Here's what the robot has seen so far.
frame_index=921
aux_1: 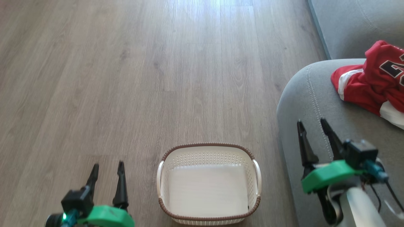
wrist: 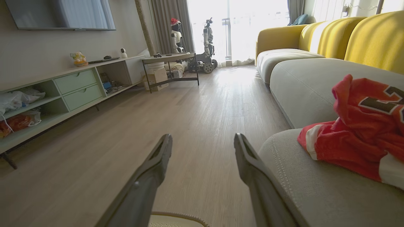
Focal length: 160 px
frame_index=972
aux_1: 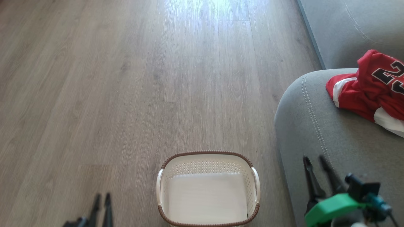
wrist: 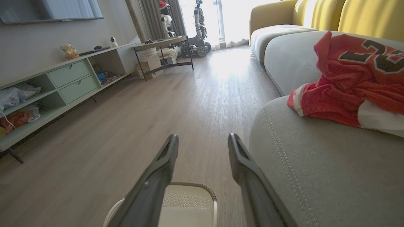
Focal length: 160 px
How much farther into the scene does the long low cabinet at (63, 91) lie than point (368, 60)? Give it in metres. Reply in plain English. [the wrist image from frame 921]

From the camera, the long low cabinet at (63, 91) is more distant than point (368, 60) by 0.31 m.

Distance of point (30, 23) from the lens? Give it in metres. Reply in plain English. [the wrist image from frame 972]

From where the picture was taken, point (30, 23) is about 1.43 m away.

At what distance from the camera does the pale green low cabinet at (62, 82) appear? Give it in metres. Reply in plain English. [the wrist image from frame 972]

The camera is separated from the pale green low cabinet at (62, 82) by 1.40 m.

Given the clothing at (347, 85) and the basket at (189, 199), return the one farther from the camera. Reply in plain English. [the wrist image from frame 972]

Between the clothing at (347, 85) and the basket at (189, 199), the greater distance from the camera belongs to the basket.

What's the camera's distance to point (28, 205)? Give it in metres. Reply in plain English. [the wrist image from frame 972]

The depth at point (28, 205) is 0.73 m.

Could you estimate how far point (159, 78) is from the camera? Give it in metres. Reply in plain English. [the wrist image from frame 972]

Relative to the camera, point (159, 78) sits at a depth of 2.39 m.

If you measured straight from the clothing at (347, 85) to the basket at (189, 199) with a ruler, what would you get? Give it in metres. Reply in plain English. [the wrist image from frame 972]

The estimated distance from the basket at (189, 199) to the clothing at (347, 85) is 0.48 m.

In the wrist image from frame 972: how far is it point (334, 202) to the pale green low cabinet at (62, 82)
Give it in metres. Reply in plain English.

The vector from point (334, 202) to the pale green low cabinet at (62, 82) has a length of 1.91 m.

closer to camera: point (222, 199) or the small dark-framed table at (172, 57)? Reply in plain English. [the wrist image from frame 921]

Comparing how far point (222, 199) and the small dark-framed table at (172, 57) are from the camera, the nearer is point (222, 199).

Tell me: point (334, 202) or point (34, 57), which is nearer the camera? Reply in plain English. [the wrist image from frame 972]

Measured from the camera, the closer of point (334, 202) and point (34, 57) is point (334, 202).

